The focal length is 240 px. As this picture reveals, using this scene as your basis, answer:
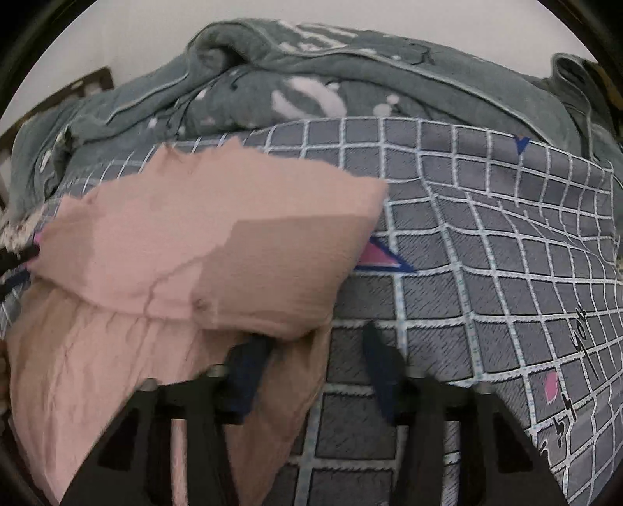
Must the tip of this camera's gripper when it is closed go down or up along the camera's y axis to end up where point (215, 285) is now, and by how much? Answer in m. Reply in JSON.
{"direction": "up", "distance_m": 0.026}

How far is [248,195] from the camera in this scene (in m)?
0.184

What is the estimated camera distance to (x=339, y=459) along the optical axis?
0.081 m

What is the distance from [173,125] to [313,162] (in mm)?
267

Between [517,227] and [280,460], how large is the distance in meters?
0.259

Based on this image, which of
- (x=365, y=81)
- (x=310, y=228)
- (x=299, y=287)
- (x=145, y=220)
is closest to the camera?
(x=299, y=287)

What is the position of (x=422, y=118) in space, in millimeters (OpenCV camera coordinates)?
(129, -178, 231)

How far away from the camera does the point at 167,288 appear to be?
125 millimetres

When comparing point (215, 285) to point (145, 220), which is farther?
point (145, 220)

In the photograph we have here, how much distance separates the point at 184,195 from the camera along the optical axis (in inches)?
7.61

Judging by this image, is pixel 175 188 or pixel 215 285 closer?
pixel 215 285

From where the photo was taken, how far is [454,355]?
0.108 metres

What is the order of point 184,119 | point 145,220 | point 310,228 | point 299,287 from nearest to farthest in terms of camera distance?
point 299,287 → point 310,228 → point 145,220 → point 184,119

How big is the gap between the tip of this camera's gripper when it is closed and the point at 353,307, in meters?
0.026

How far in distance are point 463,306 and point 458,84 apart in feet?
0.890

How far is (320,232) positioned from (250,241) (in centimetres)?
4.1

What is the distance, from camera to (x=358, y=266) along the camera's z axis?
160 millimetres

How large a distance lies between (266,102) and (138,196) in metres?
0.193

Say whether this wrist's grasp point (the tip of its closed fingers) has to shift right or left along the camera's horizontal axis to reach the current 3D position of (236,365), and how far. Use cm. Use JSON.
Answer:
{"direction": "left", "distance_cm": 3.2}

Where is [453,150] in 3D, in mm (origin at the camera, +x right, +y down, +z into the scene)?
(150, -126, 209)

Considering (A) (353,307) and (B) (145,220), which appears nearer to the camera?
(A) (353,307)

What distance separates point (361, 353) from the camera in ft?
0.394

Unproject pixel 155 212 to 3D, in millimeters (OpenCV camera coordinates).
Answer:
(-144, -48, 177)

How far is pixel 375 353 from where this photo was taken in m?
0.095

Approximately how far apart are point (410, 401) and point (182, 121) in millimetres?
419

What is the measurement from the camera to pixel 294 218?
14.9 centimetres

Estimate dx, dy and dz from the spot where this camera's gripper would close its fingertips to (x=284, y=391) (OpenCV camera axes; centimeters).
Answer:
(-1.5, 2.1, -3.0)
